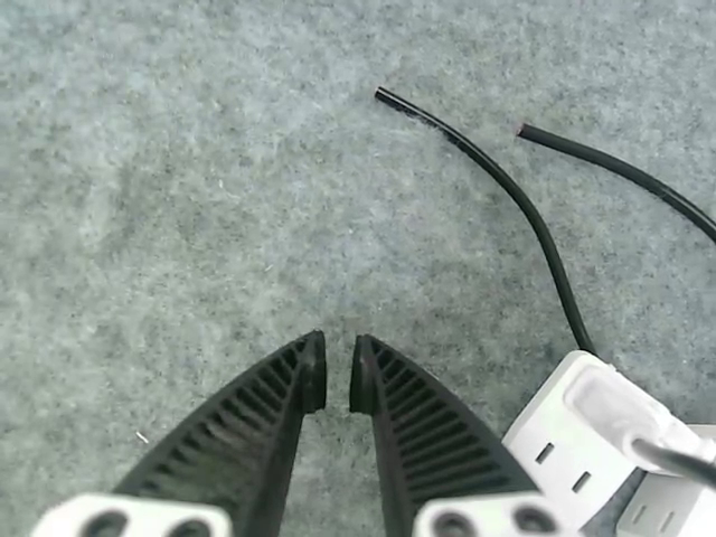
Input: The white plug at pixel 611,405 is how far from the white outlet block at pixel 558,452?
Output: 2 centimeters.
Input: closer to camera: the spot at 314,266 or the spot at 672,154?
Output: The spot at 314,266.
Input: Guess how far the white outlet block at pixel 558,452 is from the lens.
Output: 15 centimeters.
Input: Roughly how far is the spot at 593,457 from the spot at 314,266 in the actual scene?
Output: 10 centimeters.
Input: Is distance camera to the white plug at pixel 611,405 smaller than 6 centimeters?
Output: No.
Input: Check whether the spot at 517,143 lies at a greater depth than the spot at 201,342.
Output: Yes.
